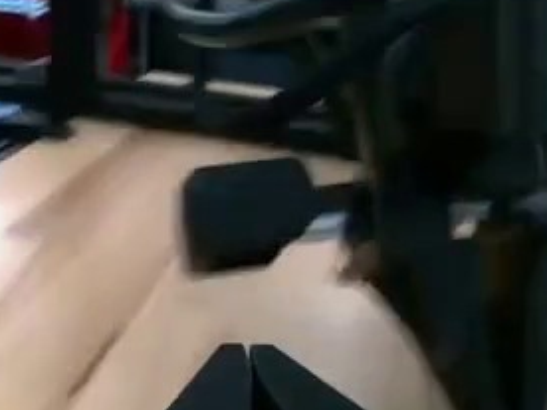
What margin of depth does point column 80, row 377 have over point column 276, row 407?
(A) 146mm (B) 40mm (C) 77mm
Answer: (A)
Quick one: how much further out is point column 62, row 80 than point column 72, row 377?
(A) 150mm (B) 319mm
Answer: (B)
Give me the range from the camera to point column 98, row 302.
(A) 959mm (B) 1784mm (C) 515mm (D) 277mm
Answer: (D)
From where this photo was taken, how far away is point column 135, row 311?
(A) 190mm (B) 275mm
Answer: (B)
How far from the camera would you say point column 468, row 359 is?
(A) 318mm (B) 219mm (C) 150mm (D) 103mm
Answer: (B)
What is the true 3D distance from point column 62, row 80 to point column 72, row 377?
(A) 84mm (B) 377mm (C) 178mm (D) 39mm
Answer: (B)
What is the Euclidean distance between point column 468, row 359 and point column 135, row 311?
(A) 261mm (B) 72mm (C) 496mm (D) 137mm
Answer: (D)
